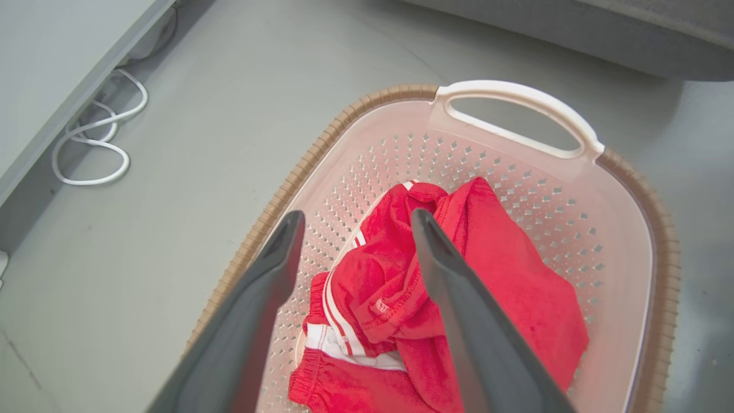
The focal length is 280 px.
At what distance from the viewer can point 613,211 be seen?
0.181m

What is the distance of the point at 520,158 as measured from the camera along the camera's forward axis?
21.4 centimetres

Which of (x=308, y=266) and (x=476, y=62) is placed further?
(x=476, y=62)

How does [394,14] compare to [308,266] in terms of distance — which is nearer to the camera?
[308,266]

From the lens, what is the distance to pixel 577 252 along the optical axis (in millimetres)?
213

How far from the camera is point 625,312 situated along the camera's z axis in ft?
0.522

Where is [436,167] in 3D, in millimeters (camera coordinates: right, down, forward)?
(67, -29, 270)

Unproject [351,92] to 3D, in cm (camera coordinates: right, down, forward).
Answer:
(-2.3, -15.3, 40.4)

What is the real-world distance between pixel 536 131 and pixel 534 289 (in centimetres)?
25.1

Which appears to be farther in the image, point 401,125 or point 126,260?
point 126,260

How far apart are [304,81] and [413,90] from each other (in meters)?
0.271

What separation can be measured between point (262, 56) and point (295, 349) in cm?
43.1

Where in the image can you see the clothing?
(499,287)

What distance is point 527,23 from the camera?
1.061 ft

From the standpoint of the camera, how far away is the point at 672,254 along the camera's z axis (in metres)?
0.147

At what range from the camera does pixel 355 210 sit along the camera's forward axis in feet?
0.952

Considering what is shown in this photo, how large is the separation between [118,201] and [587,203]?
21.70 inches

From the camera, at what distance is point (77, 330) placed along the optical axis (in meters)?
0.332
